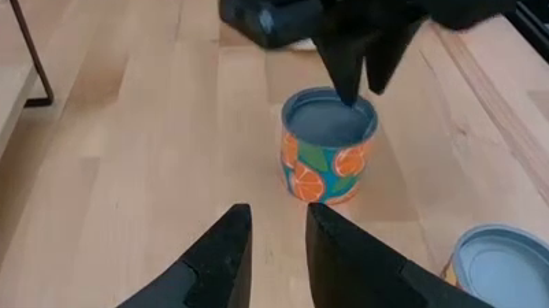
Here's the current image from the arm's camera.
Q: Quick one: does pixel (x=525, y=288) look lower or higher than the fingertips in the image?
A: Lower
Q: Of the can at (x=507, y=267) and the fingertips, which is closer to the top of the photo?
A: The fingertips
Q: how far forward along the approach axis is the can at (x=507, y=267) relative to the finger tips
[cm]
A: 11.6 centimeters
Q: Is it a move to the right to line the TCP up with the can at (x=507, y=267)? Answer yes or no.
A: Yes
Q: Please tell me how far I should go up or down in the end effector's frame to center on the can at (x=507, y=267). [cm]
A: Down: 9.7 centimeters
